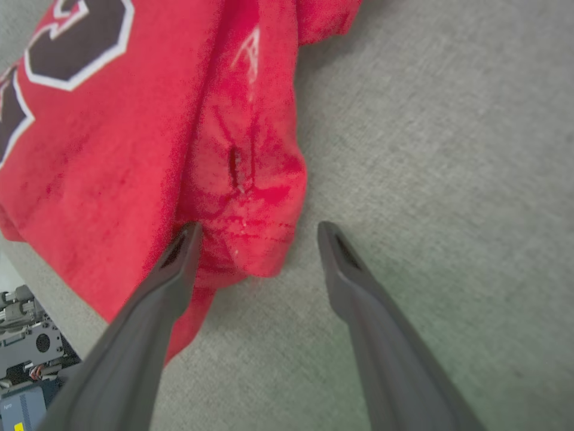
distance camera point (522, 163) Answer: 11.0 cm
distance camera point (373, 72) Answer: 12.1 cm
distance camera point (310, 386) Answer: 11.7 cm
distance camera point (295, 376) Answer: 11.8 cm
